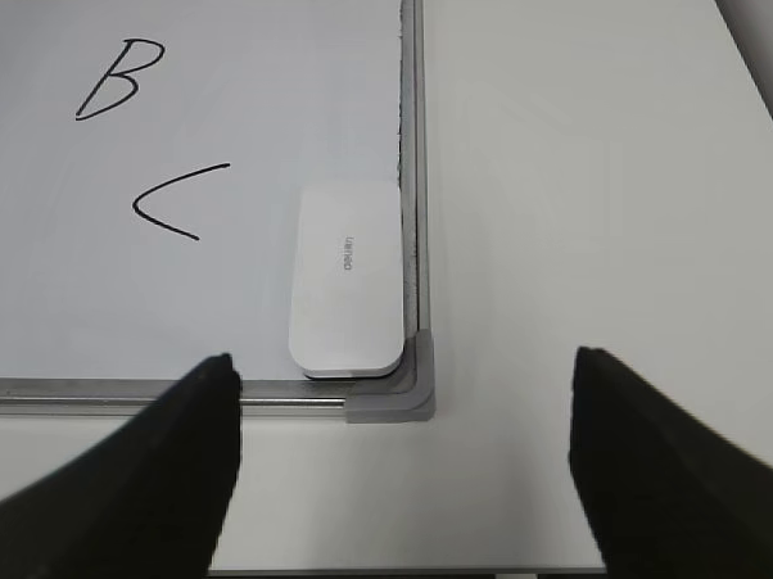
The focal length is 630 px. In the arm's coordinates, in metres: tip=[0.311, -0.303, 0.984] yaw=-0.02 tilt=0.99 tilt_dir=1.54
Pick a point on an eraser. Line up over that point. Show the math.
Eraser: at (346, 280)
Spot straight below the gripper: (385, 557)
Gap right in the image ≈ -0.023 m
Gap up in the image ≈ 0.139 m
Image right, in the arm's axes = (cos(yaw), sin(yaw)) = (cos(-0.02), sin(-0.02)) = (1.000, -0.020)
Image up, in the arm's axes = (-sin(yaw), cos(yaw)) = (0.020, 1.000)
Move = gap right * image right + gap up * image up = -0.023 * (1.000, -0.020) + 0.139 * (0.020, 1.000) = (-0.020, 0.139) m
Target = tip + move = (0.311, -0.303) + (-0.020, 0.139) = (0.291, -0.164) m
Length of the move = sqrt((-0.020)^2 + 0.139^2) = 0.140 m
Lined up already (within 0.02 m)? 0.140 >= 0.02, so no
